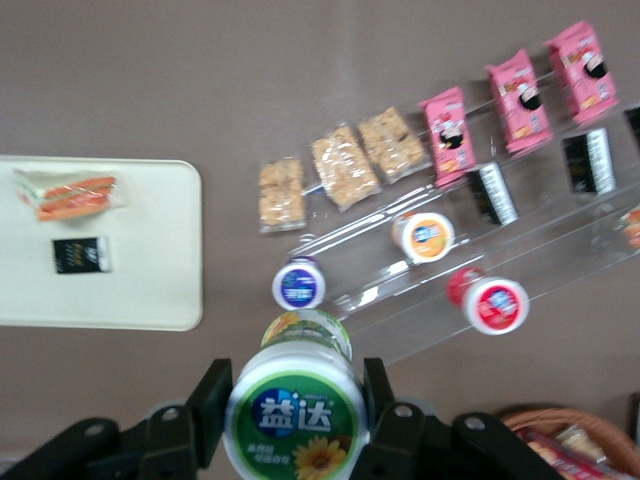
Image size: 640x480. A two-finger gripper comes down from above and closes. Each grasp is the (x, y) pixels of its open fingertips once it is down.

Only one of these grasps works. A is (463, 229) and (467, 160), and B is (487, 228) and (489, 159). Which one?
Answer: B

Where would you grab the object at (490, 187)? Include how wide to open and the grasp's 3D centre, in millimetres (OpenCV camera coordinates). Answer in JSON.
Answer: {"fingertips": [[457, 200], [512, 176]], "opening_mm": 73, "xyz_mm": [199, -64, 475]}

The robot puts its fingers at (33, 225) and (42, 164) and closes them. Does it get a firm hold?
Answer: Yes

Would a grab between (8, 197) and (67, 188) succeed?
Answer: No

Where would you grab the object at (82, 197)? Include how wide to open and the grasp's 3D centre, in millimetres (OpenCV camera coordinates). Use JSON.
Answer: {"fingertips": [[36, 225], [48, 168]], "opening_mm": 82, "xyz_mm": [-387, -60, 523]}

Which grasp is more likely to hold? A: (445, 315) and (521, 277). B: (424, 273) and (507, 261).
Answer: A

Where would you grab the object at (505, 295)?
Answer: [[464, 329], [506, 268]]

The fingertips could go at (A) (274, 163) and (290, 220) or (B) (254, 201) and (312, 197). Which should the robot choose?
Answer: B

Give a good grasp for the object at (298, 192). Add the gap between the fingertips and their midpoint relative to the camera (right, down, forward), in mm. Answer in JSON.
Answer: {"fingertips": [[255, 196], [311, 192]], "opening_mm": 83, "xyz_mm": [-60, -67, 569]}

